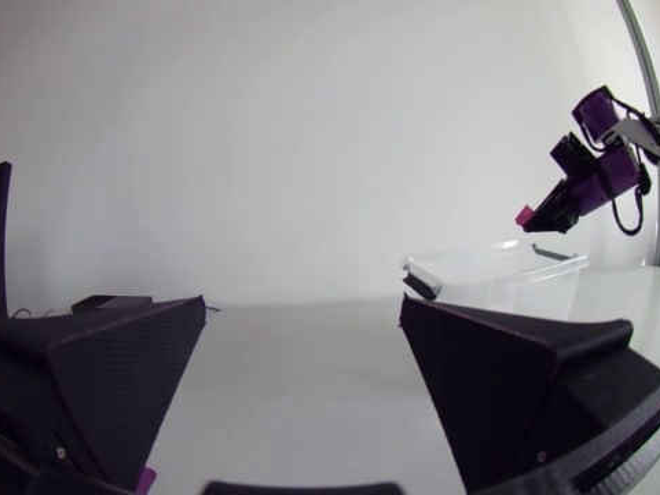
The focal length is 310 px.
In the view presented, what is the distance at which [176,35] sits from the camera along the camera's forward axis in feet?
2.217

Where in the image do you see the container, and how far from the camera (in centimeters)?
(495,261), 52.6 centimeters

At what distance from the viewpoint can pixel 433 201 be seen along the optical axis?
2.563 feet

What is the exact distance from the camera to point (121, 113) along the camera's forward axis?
0.718 metres

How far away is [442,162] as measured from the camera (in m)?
0.762

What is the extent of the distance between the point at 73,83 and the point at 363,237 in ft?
3.615

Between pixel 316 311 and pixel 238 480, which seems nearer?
pixel 238 480

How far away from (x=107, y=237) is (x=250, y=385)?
0.694 m

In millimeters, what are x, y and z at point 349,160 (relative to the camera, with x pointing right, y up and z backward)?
(52, 218, -760)

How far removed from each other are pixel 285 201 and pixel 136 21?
0.789 meters

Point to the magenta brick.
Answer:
[523,215]

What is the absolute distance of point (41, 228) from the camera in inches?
30.75

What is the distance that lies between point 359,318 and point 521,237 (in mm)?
543

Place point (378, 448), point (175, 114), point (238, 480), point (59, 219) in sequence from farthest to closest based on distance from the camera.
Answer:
1. point (59, 219)
2. point (175, 114)
3. point (378, 448)
4. point (238, 480)

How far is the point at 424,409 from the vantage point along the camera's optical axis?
1.236 ft

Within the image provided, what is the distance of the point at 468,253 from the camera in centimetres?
52.0

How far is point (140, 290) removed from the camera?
0.823 metres

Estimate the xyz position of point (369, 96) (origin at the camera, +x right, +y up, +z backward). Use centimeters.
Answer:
(10.7, 38.2, -72.9)

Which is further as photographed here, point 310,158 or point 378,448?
point 310,158
